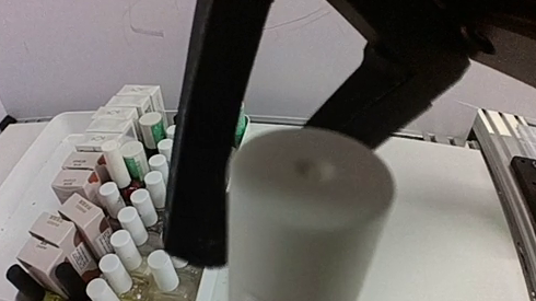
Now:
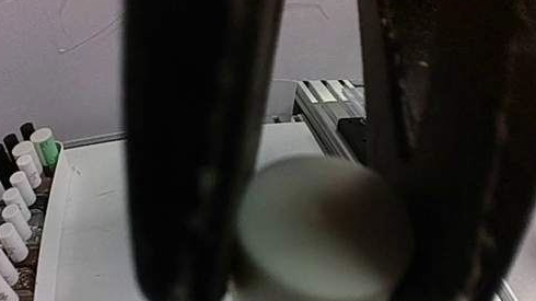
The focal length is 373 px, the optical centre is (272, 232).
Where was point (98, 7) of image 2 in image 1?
out of view
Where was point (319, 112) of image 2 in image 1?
[495, 144]
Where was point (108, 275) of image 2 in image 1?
hidden
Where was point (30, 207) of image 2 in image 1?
hidden
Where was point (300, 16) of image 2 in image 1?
hidden
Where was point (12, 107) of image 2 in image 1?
hidden
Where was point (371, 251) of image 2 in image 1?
moved
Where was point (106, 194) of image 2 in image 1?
hidden
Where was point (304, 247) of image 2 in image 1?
moved
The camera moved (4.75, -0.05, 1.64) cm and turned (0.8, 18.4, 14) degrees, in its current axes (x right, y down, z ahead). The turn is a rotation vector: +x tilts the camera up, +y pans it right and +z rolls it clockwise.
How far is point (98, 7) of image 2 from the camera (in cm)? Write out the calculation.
Match in image 1: out of view, so can't triangulate
Depth: about 32.8 cm
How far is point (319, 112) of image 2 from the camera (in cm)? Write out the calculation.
Match in image 1: (495, 144)
Lens distortion: too large to triangulate
Depth: about 46.8 cm
